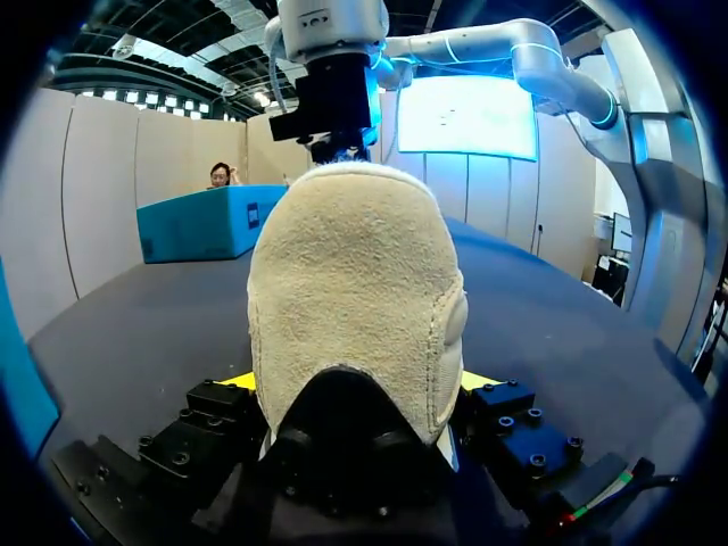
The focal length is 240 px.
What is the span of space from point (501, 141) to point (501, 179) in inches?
25.41

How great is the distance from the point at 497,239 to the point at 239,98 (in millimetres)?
4931

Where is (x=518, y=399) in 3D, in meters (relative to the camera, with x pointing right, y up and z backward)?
(0.057, -0.044, -0.066)

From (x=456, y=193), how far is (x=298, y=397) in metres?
2.298

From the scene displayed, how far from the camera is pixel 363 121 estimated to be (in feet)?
0.601

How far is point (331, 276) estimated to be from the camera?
6.7 centimetres

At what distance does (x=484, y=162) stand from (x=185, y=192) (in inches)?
114.01

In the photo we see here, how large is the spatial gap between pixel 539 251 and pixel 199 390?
2707 mm

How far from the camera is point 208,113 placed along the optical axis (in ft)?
9.688

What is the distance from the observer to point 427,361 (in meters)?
0.068

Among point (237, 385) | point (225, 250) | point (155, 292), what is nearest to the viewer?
point (237, 385)

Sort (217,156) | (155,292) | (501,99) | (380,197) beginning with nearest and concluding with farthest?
(380,197), (155,292), (501,99), (217,156)

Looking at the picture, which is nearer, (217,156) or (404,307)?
(404,307)

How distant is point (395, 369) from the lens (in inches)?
2.60

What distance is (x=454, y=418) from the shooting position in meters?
0.084

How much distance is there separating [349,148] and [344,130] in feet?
0.074

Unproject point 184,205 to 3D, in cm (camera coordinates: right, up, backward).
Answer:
(-35.6, 14.7, -37.1)

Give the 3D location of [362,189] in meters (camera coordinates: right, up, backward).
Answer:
(0.000, 0.025, -0.064)

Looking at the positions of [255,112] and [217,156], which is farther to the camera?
[255,112]

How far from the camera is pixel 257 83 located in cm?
294.5

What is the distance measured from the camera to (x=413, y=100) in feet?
4.714

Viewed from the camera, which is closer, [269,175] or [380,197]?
[380,197]

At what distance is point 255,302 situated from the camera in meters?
0.072
